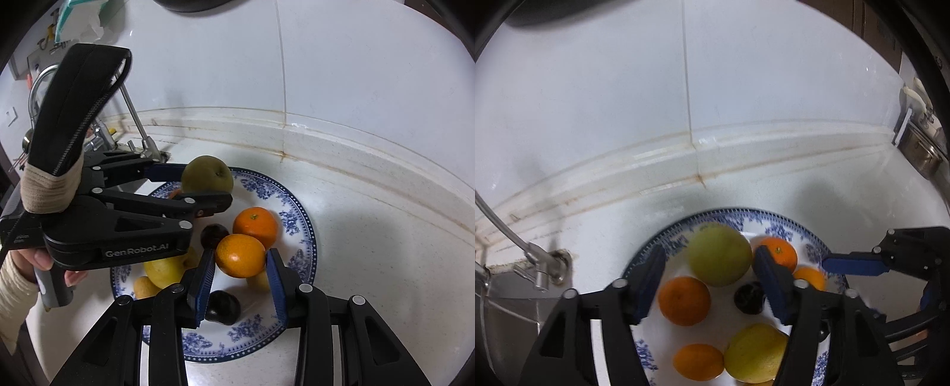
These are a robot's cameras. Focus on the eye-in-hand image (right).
In camera coordinates, the spot at x=727, y=231 has a depth of 12.0 cm.
When the yellow-green fruit at x=755, y=352 and the blue-patterned white plate at x=778, y=225 are compared by distance to the camera, the closer is the yellow-green fruit.
Of the green pear at x=720, y=255 and the spot at x=759, y=84, the camera is closer to the green pear at x=720, y=255.
The range from the camera to the spot at x=629, y=123 is 16.9 cm.
The spot at x=613, y=63 has a depth from the camera of 11.5 cm.
Of the two, the spot at x=687, y=320 and the spot at x=604, y=172, the one nearest the camera is the spot at x=687, y=320.
